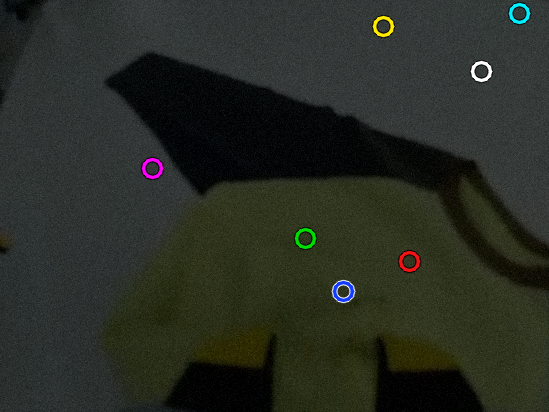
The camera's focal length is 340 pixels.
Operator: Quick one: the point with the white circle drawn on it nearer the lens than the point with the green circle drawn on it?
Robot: No.
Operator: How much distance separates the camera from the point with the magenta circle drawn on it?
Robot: 310 mm.
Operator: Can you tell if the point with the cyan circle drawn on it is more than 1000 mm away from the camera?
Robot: No.
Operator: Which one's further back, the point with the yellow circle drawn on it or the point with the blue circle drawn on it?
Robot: The point with the yellow circle drawn on it.
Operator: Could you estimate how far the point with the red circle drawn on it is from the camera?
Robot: 215 mm.
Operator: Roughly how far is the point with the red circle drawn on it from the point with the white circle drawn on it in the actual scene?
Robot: 299 mm.
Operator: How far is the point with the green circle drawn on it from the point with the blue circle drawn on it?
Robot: 48 mm.
